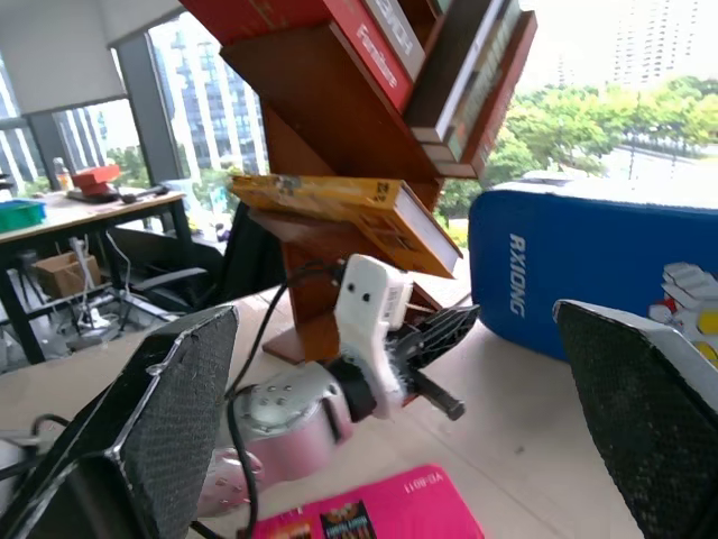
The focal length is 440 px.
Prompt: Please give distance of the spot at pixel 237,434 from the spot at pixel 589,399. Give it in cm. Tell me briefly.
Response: Going straight from the spot at pixel 237,434 to the spot at pixel 589,399 covers 21.7 centimetres.

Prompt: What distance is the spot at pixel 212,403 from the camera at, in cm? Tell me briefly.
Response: The depth of the spot at pixel 212,403 is 8.6 centimetres.

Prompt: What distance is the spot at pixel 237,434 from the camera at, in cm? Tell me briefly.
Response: Seen from the camera, the spot at pixel 237,434 lies at a depth of 25.8 centimetres.

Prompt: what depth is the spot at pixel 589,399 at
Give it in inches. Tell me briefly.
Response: The distance between the lens and the spot at pixel 589,399 is 3.5 inches.

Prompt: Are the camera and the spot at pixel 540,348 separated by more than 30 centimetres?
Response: yes

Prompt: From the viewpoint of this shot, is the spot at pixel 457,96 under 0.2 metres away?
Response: no

